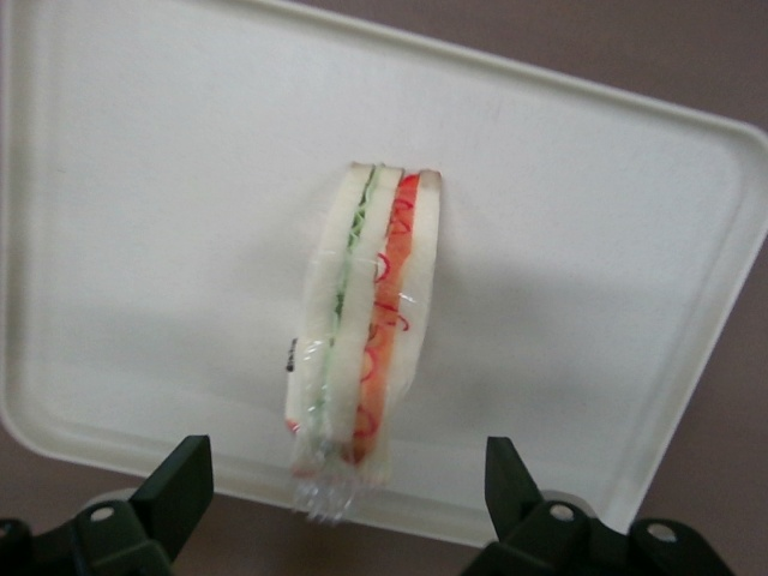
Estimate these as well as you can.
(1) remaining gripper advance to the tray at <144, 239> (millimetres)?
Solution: 99
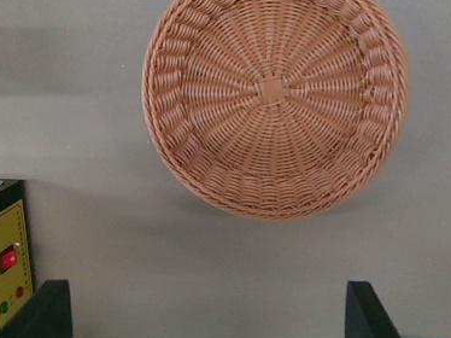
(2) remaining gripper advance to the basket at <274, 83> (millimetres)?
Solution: 404
